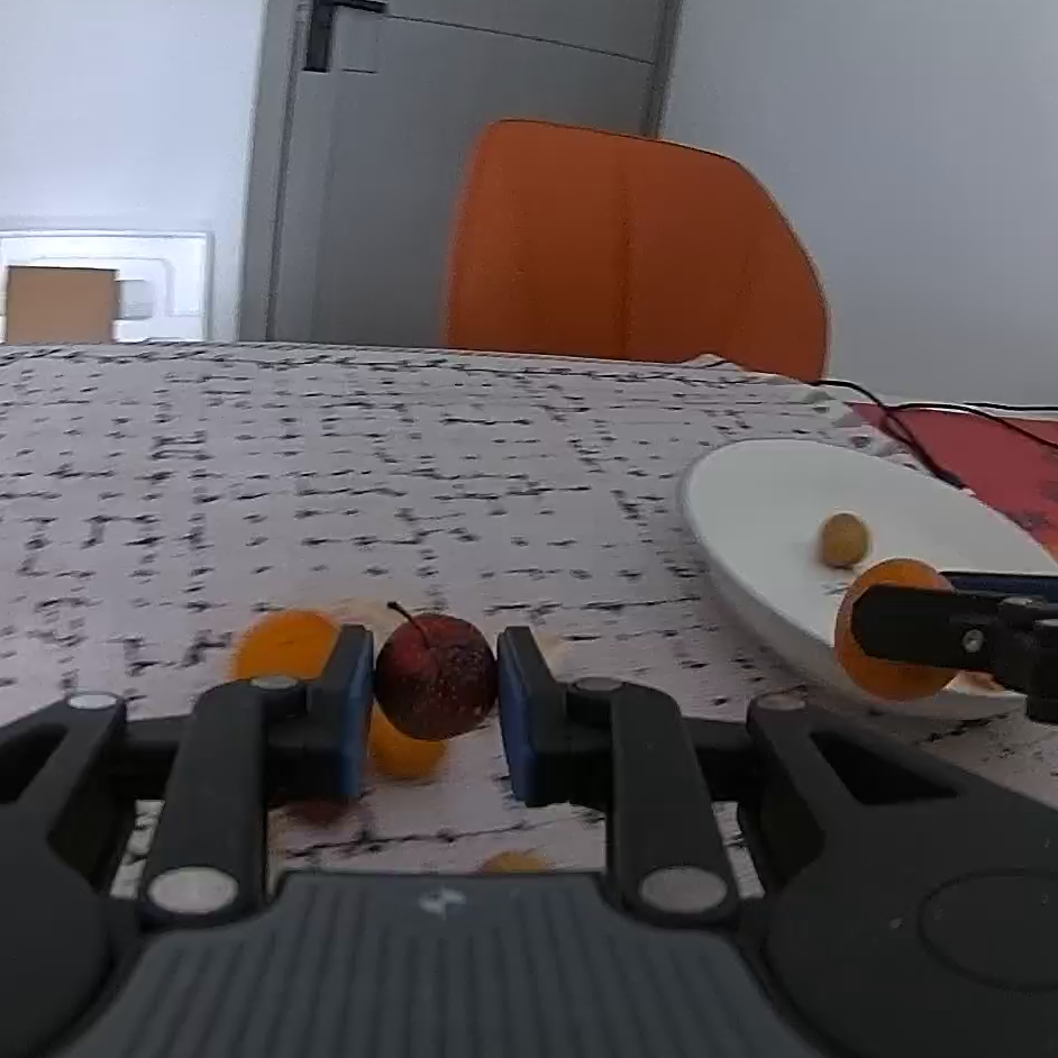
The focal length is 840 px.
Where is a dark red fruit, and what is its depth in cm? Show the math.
Position in the image: (438, 673)
Edge pixels: (426, 741), (446, 614)
Span in the image = √((446 - 426)² + (741 - 614)²) = 129 px
Real span ≈ 2.2 cm
Distance from the camera = focal length · real span / span in the image = 840 · 2.2 / 129 = 14.3 cm
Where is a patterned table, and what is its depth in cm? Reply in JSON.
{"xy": [135, 474], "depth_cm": 36.4}
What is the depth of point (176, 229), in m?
1.616
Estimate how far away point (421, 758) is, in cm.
22.8
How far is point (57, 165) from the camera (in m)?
1.495
